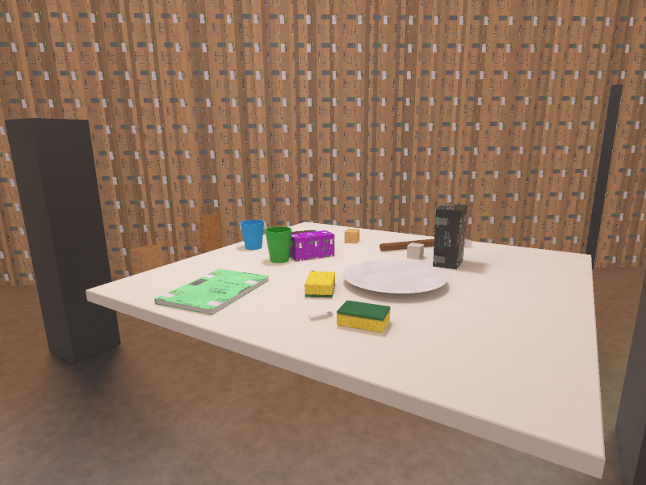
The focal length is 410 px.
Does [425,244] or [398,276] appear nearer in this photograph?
[398,276]

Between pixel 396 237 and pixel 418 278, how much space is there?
469 mm

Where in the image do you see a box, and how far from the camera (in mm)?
(449, 235), 1120 mm

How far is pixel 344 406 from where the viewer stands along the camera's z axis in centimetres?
202.9

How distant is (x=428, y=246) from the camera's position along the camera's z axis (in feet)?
4.464

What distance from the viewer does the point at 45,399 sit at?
82.84 inches

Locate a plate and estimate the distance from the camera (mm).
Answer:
(395, 276), 1067 mm

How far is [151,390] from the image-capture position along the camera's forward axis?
2176 millimetres

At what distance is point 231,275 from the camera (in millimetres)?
1065

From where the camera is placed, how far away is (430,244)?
4.457ft

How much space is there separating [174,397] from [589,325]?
6.392 feet

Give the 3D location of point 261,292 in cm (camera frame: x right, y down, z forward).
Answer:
(-14.8, 11.9, 98.1)

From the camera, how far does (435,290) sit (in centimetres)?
98.0

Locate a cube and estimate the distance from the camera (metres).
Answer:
[415, 250], 1.226 metres

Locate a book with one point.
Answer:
(212, 291)

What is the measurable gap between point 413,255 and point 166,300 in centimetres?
70.5

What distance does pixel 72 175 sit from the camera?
2.283 metres

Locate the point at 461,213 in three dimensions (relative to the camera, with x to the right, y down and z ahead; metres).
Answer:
(0.371, -0.077, 1.095)

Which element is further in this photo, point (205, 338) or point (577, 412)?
point (205, 338)

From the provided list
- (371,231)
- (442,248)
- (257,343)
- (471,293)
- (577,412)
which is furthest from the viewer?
(371,231)

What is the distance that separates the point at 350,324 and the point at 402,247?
1.950ft
